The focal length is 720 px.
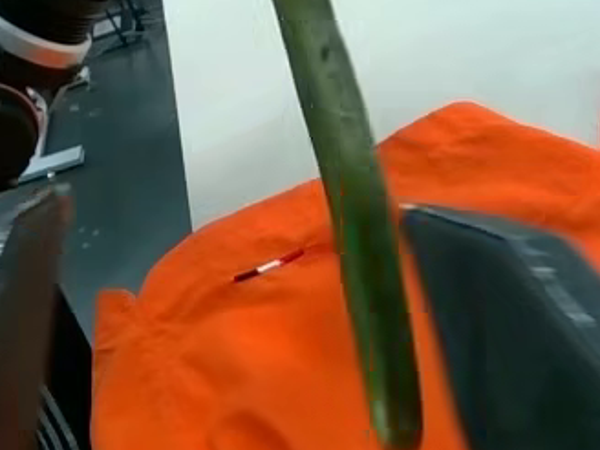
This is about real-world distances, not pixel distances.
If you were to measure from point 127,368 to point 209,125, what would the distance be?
0.618 feet

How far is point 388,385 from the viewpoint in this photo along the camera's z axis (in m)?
0.089

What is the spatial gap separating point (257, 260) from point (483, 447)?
0.840 ft

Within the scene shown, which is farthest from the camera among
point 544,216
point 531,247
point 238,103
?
point 238,103

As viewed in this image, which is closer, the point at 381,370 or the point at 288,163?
the point at 381,370

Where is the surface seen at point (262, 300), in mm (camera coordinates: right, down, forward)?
(-17, 33, 328)

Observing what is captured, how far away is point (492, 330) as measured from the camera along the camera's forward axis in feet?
0.280

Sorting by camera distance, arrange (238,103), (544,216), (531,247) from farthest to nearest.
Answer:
(238,103) > (544,216) > (531,247)

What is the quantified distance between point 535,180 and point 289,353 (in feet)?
0.437

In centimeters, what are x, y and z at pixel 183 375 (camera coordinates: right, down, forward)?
(-4.8, 6.2, 30.4)

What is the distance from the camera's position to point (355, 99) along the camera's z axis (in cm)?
8.5

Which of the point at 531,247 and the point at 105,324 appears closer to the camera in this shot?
the point at 531,247

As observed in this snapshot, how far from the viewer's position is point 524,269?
0.258 ft

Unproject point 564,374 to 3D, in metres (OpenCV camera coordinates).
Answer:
(0.024, 0.013, 0.072)

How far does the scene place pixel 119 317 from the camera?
1.100 ft

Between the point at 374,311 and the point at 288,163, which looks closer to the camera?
the point at 374,311

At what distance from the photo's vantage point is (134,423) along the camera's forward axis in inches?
11.37

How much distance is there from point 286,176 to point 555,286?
32.4cm

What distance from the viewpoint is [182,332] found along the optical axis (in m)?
0.325

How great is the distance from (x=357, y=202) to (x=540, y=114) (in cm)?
32.7

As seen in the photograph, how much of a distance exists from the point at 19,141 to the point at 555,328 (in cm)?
29.0

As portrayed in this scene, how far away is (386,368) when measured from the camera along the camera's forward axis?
8.9 centimetres

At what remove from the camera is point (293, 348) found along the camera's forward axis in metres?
0.306
